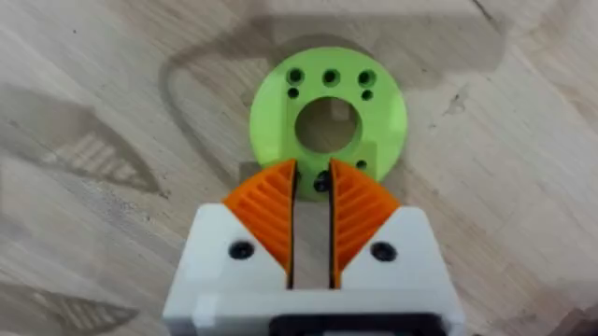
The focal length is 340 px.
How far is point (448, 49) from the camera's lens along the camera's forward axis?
194mm

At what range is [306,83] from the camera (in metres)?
0.190

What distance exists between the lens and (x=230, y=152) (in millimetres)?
209

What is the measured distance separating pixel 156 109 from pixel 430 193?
0.575ft

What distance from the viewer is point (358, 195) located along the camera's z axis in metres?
0.163

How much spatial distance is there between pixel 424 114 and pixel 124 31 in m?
0.178

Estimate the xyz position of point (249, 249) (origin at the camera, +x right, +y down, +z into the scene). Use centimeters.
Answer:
(-2.0, 3.2, 12.8)

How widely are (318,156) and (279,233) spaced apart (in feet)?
0.239

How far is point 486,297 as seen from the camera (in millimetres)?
237

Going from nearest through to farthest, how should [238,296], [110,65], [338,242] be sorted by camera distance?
[238,296]
[338,242]
[110,65]

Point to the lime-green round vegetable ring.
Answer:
(328, 111)

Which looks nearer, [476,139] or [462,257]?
[476,139]

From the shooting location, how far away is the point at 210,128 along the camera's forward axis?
205mm

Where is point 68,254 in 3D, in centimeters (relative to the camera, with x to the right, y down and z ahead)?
(-15.6, 6.1, 22.7)

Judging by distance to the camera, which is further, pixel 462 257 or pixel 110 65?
pixel 462 257

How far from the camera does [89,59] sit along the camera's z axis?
0.194 m

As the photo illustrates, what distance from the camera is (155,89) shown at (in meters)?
0.199

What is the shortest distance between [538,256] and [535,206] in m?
0.037
